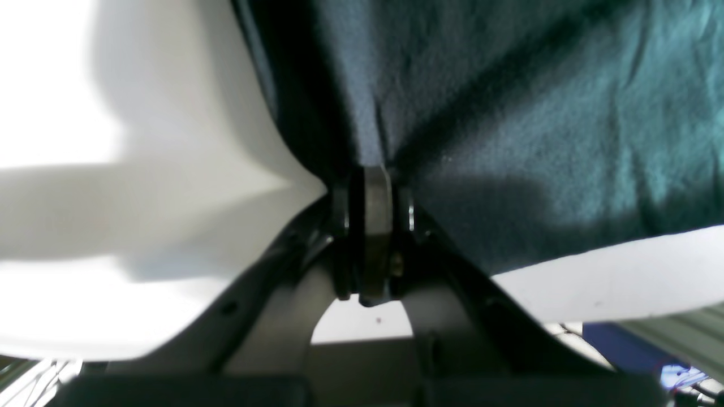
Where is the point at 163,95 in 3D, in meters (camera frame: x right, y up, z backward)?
(-0.089, 0.049, -0.133)

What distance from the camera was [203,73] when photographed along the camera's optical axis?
0.433ft

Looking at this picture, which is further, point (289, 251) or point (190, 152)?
point (190, 152)

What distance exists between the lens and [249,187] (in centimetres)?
14.1

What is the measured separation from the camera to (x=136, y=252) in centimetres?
14.2

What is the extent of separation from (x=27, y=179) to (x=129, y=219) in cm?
4.6

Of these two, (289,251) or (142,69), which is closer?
(289,251)

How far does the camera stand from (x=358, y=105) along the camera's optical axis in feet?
0.41

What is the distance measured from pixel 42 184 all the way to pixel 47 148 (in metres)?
0.02

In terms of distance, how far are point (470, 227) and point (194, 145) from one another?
133mm

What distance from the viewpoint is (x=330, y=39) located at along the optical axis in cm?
11.8

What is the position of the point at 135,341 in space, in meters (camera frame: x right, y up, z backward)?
(-0.113, -0.065, -0.147)

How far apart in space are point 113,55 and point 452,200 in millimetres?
160

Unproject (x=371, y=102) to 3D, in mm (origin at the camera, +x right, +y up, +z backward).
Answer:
(1, 43, -125)

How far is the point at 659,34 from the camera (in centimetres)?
13.8

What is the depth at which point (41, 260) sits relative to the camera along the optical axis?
0.460ft

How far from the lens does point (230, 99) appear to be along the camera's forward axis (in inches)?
5.28

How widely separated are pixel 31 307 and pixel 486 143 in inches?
8.93

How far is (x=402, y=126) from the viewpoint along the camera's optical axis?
13.0 cm

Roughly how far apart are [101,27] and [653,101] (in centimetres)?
25.1
